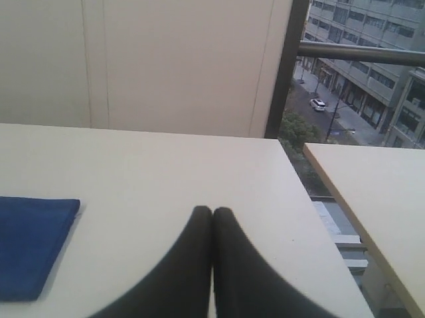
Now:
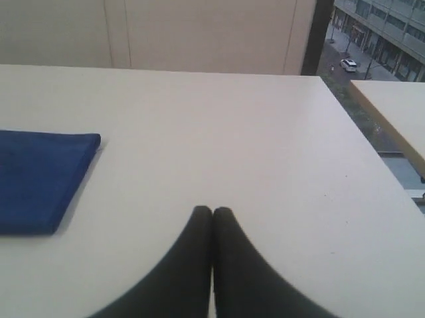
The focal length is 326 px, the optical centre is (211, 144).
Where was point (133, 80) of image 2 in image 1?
[112, 139]
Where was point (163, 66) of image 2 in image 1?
[141, 120]
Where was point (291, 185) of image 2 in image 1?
hidden
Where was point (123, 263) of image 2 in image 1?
out of view
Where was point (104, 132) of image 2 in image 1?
[84, 195]
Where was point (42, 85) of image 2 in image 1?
[27, 146]
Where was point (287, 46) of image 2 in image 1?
[254, 102]
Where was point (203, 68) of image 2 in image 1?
[178, 121]
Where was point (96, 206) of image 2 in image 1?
[75, 272]
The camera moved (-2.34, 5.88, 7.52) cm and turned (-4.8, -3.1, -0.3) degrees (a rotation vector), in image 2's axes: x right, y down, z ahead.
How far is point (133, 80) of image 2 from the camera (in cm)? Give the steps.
Match in image 1: (112, 139)
Lens distortion: small
With the camera's turn undone = (112, 139) rotated by (4.8, 3.1, 0.3) degrees = (131, 111)
Parallax in y = 111 - 80 = 31 px
Pixels from centre = 111 - 144 = -33 px
Depth = (focal length * move down - pixels from centre * move ahead) / parallax = (326 * 5.88 - (-33) * 7.52) / 31 = (1916.88 - (-248.16)) / 31 = 2165.04 / 31 = 69.8 cm
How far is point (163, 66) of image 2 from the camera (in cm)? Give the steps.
Match in image 1: (141, 120)
Lens distortion: small
With the camera's turn undone = (141, 120) rotated by (4.8, 3.1, 0.3) degrees = (159, 92)
Parallax in y = 92 - 66 = 26 px
Pixels from centre = 92 - 144 = -52 px
Depth = (focal length * move down - pixels from centre * move ahead) / parallax = (326 * 5.88 - (-52) * 7.52) / 26 = (1916.88 - (-391.04)) / 26 = 2307.92 / 26 = 88.8 cm
